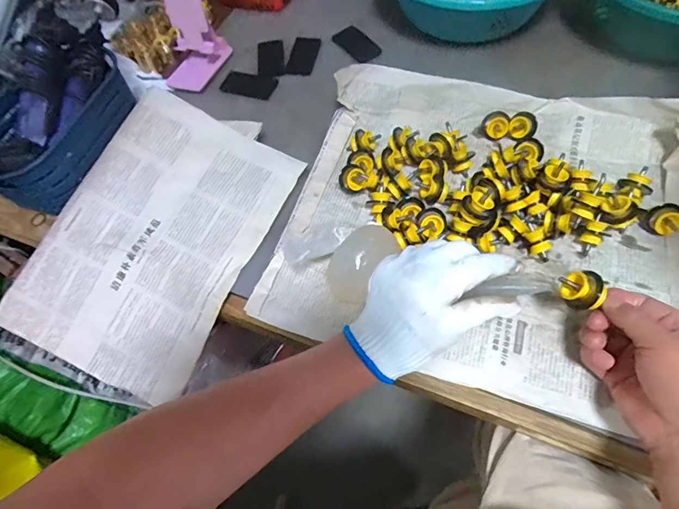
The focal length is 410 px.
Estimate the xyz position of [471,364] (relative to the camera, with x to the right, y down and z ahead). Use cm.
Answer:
(12.5, 10.4, 39.0)

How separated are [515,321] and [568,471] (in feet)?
0.446

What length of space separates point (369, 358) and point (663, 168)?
39.4 cm

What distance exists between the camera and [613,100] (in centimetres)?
48.9

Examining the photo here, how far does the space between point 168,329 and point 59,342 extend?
0.122 metres

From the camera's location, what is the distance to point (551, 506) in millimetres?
342

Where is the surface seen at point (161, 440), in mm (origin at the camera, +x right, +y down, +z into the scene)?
(-127, 132, 293)

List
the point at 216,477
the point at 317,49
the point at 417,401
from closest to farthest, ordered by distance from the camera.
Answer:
the point at 216,477, the point at 317,49, the point at 417,401

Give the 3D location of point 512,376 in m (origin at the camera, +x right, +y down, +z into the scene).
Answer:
(0.160, 0.112, 0.380)

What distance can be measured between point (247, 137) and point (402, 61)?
278 mm

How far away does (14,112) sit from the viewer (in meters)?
0.528

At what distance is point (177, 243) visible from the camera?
47.8cm

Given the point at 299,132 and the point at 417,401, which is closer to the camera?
the point at 299,132

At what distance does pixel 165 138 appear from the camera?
501 mm

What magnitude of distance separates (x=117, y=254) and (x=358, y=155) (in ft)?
0.995

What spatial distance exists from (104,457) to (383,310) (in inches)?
8.97

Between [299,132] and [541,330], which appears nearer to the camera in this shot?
[541,330]

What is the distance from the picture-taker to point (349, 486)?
0.881m

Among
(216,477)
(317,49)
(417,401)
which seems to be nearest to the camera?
(216,477)

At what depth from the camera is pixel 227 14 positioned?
28.47 inches

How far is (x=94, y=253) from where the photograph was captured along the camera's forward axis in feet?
1.541

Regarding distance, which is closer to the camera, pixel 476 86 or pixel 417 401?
pixel 476 86

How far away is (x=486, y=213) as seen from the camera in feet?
1.391
